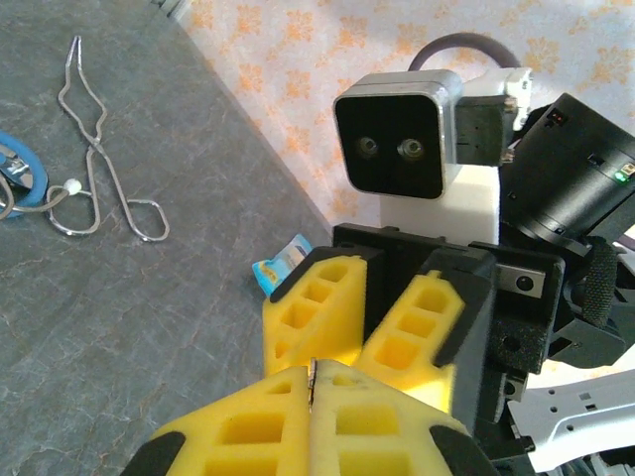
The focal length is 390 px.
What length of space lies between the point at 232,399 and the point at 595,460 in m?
0.409

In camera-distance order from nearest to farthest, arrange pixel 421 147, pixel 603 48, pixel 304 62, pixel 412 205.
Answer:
pixel 421 147, pixel 412 205, pixel 603 48, pixel 304 62

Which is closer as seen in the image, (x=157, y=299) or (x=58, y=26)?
(x=157, y=299)

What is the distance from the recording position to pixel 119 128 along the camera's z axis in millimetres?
409

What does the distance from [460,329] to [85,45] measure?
514 mm

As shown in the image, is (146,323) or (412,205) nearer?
(412,205)

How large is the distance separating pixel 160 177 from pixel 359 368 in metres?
0.371

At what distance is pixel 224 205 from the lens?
47.9cm

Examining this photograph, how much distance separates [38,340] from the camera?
24.3 centimetres

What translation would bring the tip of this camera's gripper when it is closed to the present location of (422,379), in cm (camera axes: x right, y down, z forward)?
(2.7, 0.2, 0.7)

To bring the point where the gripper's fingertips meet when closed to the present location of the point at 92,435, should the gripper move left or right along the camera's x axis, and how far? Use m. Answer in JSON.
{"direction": "left", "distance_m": 0.136}

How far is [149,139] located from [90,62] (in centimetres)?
10.6

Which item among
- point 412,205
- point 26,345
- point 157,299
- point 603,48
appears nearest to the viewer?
point 412,205

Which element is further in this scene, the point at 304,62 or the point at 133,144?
the point at 304,62

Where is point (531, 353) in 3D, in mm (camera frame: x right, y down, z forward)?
(82, 43, 144)

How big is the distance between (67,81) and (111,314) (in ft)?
0.819

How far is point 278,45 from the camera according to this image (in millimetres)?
674

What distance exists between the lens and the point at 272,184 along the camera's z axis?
609mm

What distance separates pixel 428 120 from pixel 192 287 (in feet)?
0.957

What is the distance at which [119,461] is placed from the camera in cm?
23.9

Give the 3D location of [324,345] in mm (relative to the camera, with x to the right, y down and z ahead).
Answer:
(4, 35, 129)

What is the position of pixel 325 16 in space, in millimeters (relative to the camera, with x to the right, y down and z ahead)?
(22, -364, 634)

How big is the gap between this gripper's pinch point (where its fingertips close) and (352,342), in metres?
0.054

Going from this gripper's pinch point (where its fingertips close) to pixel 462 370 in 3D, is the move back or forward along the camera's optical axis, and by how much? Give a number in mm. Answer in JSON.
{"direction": "forward", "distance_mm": 18}

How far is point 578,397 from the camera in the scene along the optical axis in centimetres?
35.4

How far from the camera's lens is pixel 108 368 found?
0.266m

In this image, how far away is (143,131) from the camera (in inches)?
17.24
